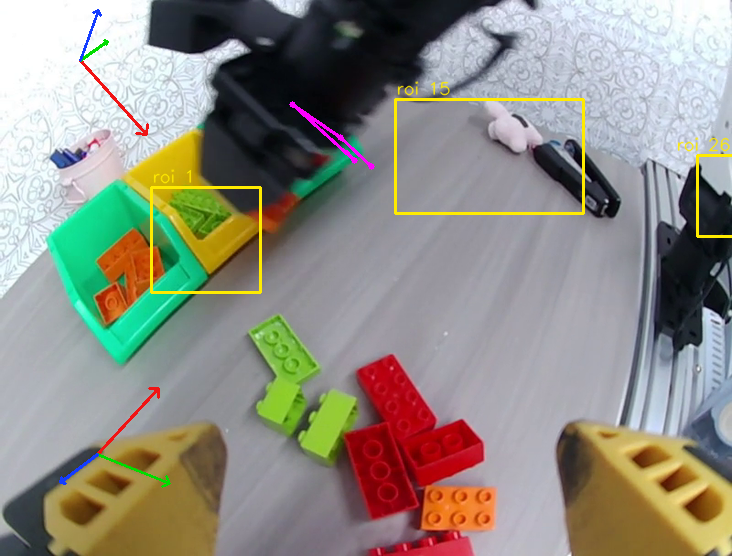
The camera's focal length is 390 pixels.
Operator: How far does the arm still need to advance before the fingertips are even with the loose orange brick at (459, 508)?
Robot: 5.1 centimeters.
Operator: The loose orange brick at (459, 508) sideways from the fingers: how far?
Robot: Right 4.7 centimeters.
